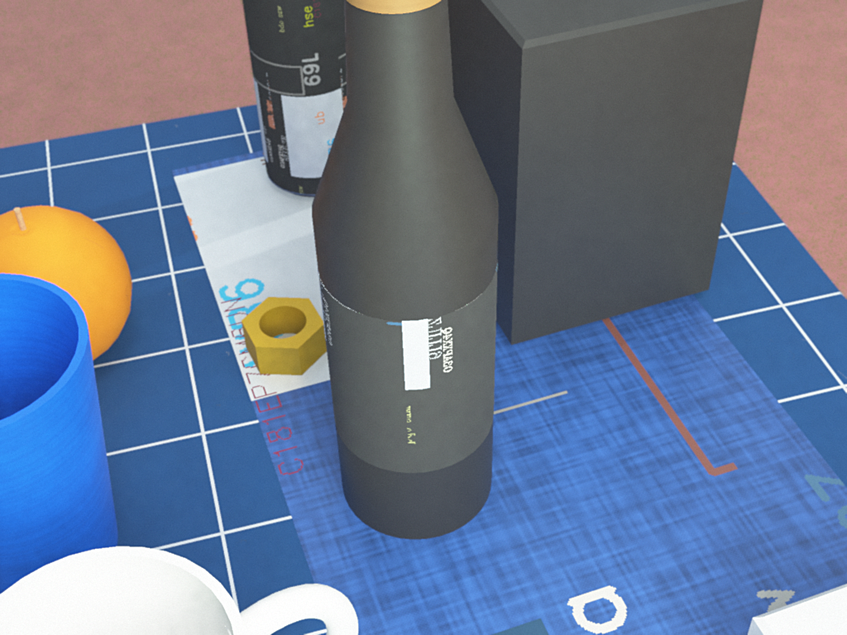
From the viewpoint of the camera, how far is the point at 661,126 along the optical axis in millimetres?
471

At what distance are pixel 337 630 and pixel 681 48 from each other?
0.819 feet

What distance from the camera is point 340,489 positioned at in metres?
0.470

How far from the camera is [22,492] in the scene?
0.381m

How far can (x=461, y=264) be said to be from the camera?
14.34 inches

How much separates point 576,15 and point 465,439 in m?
0.161

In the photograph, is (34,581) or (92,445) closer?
(34,581)

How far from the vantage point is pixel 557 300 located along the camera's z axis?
1.694 feet

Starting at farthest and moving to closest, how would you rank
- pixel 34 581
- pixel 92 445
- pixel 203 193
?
pixel 203 193 → pixel 92 445 → pixel 34 581

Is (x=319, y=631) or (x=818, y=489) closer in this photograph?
(x=319, y=631)

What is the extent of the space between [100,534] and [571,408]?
197 millimetres

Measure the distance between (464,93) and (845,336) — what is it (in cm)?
20.2

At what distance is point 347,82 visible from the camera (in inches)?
13.48

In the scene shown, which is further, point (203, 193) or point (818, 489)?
point (203, 193)

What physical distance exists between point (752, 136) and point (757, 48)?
295mm

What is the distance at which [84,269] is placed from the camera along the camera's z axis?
1.592 ft

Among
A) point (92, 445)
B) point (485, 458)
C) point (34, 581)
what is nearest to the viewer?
point (34, 581)

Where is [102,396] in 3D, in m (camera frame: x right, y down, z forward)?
(-0.139, 0.034, 0.511)

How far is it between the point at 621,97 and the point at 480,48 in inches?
2.30

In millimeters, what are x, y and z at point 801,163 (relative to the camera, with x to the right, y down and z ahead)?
(622, -254, 1943)

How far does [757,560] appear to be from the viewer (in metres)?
0.441

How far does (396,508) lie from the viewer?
43.9cm

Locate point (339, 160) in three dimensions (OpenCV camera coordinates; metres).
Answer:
(-0.025, -0.047, 0.355)
